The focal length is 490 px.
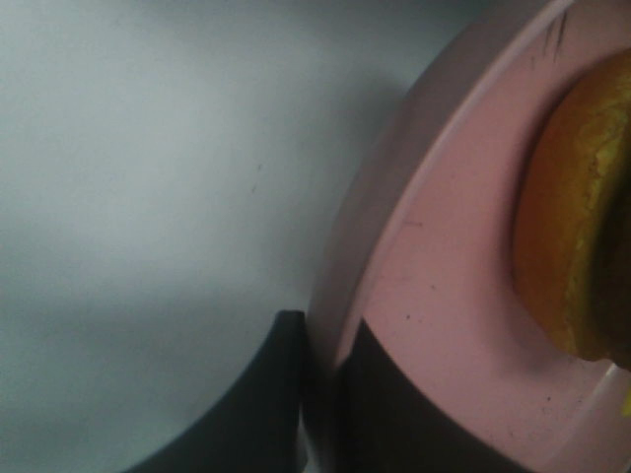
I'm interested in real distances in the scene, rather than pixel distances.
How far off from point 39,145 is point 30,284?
0.05m

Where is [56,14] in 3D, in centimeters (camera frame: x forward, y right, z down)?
(17.2, -9.0, -7.0)

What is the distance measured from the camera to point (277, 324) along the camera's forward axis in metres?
0.11

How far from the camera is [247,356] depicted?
245 mm

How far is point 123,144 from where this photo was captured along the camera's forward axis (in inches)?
7.57

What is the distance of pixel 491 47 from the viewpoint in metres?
0.08

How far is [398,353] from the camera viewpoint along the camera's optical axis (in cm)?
12.9

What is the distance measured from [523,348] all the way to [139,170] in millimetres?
154

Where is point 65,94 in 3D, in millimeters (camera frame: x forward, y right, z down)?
(179, -90, -44)

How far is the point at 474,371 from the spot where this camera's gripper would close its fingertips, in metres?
0.06

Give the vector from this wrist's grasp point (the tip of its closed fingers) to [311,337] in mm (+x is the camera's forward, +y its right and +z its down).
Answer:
(-21, -1, -7)

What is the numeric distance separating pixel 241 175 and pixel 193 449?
166 millimetres

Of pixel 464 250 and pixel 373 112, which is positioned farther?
pixel 373 112

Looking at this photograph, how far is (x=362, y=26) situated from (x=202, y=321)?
160mm

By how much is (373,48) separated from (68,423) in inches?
8.55

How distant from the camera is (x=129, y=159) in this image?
194mm

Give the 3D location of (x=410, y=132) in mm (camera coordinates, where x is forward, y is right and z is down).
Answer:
(87, 17, -15)

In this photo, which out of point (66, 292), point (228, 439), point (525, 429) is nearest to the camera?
point (228, 439)

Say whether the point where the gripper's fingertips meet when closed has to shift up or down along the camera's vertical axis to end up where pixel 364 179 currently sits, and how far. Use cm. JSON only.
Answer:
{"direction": "up", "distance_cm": 3.8}

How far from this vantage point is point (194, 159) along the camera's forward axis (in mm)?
208

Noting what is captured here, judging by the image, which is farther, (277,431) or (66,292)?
(66,292)

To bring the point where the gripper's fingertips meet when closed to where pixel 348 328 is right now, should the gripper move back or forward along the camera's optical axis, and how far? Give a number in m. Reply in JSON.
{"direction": "back", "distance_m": 0.030}

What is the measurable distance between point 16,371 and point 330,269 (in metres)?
0.16

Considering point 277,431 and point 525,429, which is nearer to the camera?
point 277,431

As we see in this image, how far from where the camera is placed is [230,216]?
22.3 cm

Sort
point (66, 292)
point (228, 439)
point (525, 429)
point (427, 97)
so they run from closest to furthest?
point (228, 439) < point (427, 97) < point (525, 429) < point (66, 292)

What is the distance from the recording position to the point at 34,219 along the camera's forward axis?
180 mm
